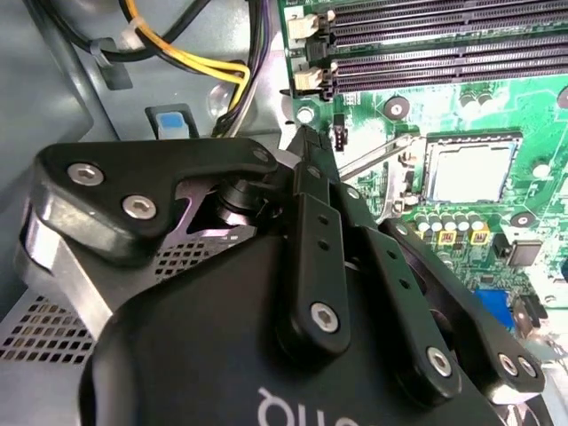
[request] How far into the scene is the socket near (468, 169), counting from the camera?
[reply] About 17.8cm
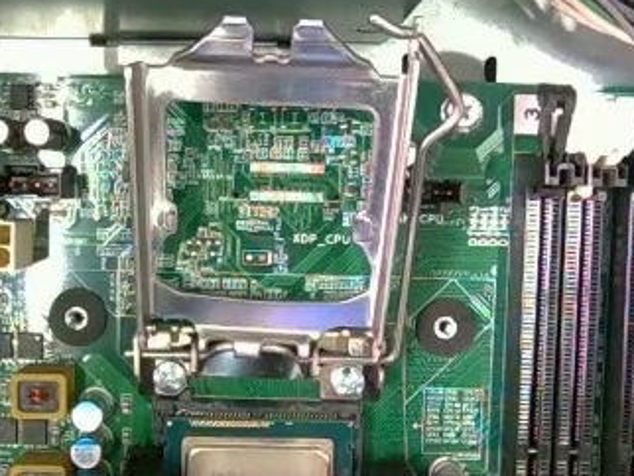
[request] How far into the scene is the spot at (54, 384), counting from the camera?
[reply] About 15.1cm
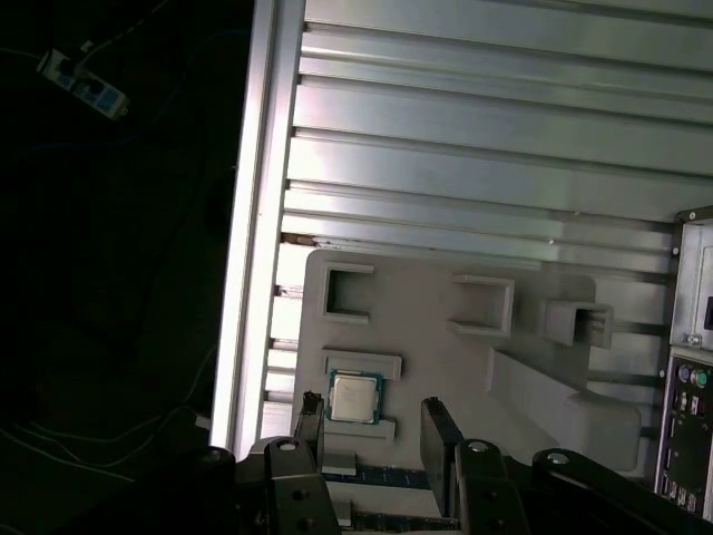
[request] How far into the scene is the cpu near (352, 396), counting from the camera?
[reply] About 31.3cm
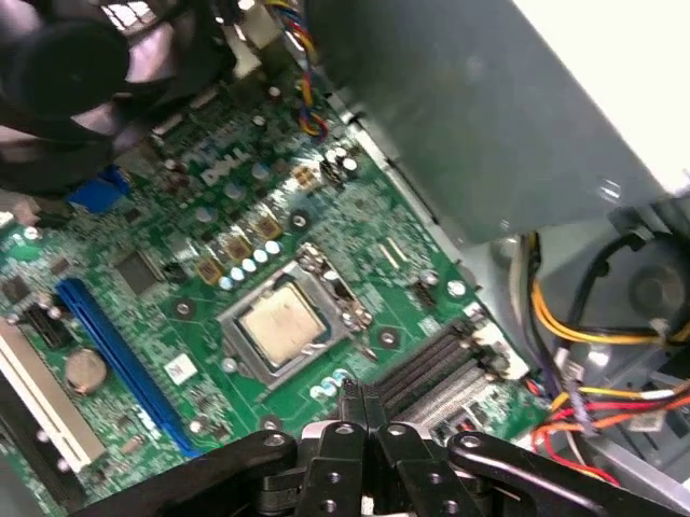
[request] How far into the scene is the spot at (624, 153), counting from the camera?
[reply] About 8.1cm
